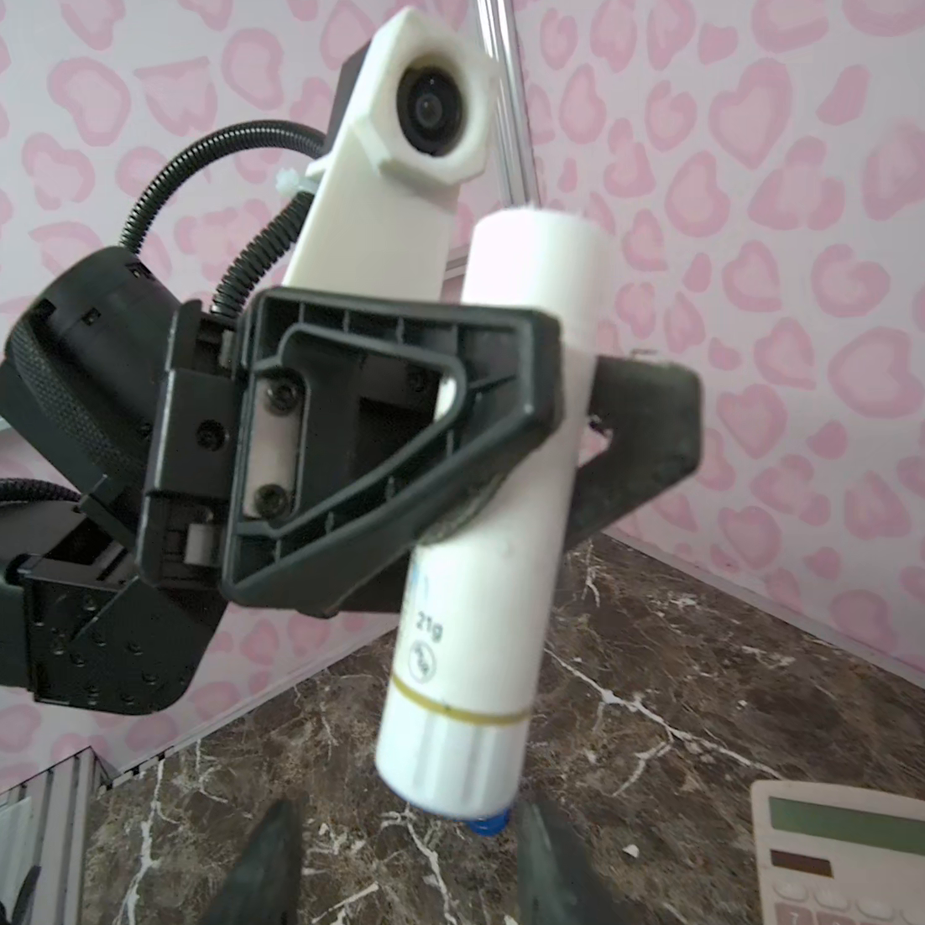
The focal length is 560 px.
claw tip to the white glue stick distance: 1.7cm
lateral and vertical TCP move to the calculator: 29.5cm to the right, 28.8cm down
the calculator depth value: 35.2cm
